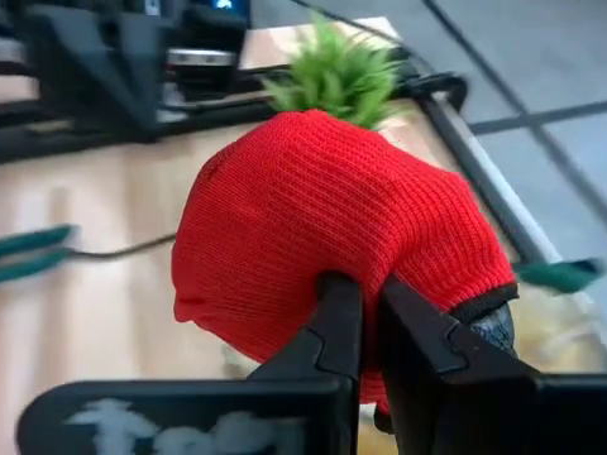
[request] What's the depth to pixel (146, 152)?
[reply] 450 millimeters
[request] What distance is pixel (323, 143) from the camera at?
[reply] 113 millimeters
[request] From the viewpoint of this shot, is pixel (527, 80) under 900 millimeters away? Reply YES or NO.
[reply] NO
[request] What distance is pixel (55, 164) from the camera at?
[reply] 435 millimeters
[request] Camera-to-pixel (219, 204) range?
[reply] 119 millimeters
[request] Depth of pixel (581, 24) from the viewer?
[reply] 2237 millimeters
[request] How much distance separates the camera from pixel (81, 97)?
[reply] 216 millimeters
